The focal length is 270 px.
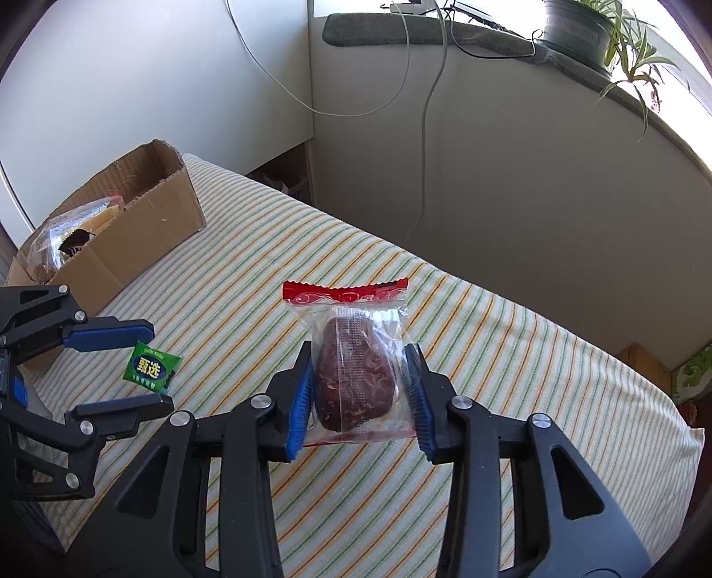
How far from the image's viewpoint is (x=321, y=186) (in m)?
0.71

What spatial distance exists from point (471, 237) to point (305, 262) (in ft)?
1.40

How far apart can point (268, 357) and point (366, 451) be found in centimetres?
7.7

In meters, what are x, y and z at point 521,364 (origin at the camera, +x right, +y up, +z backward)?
(0.103, -0.052, -0.144)

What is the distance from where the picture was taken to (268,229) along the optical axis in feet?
0.70

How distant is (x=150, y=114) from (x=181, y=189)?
0.27 metres

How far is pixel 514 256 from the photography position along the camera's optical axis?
1.573 ft

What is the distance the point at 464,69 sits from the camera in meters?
0.31

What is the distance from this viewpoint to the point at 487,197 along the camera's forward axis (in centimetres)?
44.1

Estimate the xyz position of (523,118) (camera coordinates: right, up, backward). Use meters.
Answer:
(0.256, 0.250, -0.310)

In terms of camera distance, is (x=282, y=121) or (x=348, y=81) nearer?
(x=348, y=81)

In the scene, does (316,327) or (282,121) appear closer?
(316,327)

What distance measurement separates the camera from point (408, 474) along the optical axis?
112mm

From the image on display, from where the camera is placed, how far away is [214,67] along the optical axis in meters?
0.31

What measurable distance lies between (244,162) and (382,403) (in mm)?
551

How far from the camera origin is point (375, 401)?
8.4cm

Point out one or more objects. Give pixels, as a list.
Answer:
- clear-wrapped brown cake (354, 374)

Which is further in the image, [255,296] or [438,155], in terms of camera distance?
[438,155]
